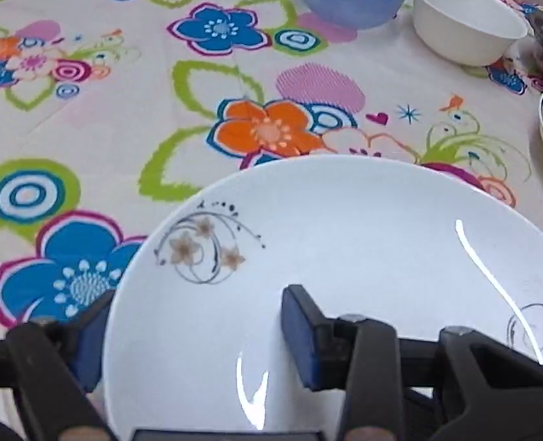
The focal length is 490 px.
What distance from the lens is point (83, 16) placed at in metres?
0.350

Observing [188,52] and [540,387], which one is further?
[188,52]

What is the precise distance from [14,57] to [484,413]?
0.353 metres

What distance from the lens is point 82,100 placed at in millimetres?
284

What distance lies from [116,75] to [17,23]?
0.394ft

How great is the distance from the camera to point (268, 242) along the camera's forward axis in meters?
0.171

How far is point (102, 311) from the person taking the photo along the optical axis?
0.390 ft

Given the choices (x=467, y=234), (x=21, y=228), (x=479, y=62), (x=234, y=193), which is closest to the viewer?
(x=234, y=193)

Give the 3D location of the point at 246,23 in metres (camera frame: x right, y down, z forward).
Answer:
(-0.019, -0.160, 0.375)

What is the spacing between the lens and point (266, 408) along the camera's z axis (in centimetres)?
14.8

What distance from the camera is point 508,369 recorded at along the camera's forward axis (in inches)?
3.42

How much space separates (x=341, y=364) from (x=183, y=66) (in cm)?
26.7

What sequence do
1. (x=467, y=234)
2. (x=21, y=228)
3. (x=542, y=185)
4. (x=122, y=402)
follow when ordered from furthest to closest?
1. (x=542, y=185)
2. (x=21, y=228)
3. (x=467, y=234)
4. (x=122, y=402)

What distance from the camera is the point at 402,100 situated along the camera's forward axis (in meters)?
0.341

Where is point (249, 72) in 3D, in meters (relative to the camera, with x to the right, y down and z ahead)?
(-0.015, -0.104, 0.332)

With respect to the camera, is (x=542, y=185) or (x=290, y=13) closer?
(x=542, y=185)

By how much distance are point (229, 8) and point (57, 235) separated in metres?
0.266

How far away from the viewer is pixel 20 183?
0.768ft

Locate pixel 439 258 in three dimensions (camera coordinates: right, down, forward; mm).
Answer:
(67, 16, 186)

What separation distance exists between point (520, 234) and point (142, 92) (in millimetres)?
236

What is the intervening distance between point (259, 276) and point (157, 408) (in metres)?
0.058

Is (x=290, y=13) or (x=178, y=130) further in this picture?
(x=290, y=13)

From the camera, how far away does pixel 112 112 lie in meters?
0.281
